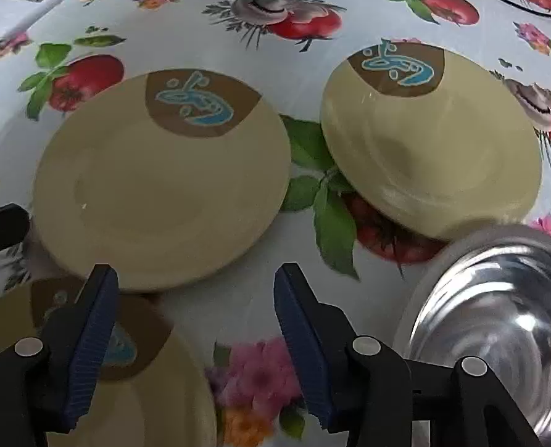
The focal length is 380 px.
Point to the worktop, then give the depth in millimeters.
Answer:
(367, 15), 291 millimeters

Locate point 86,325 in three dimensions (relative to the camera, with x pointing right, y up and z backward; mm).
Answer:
(-44, -26, -81)

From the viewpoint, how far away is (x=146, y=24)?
287mm

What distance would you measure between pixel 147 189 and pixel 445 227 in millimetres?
160

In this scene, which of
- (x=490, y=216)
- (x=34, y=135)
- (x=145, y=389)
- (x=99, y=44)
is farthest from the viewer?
(x=99, y=44)

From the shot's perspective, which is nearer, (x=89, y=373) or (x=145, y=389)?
(x=89, y=373)

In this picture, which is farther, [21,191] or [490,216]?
[21,191]

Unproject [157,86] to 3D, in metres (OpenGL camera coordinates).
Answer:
(-0.075, 0.088, -0.225)

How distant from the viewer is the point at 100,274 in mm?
100

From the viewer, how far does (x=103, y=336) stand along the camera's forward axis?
8.9 centimetres

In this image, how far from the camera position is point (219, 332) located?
0.172m

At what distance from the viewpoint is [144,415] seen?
14.7 centimetres

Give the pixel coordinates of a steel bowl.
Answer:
(515,329)

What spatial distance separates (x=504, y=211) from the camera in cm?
18.2

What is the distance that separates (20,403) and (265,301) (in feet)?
0.434

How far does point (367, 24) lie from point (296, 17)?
61 mm

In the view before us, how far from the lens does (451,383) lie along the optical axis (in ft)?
0.230

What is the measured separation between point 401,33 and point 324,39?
7.1 centimetres

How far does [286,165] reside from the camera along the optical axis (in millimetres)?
192
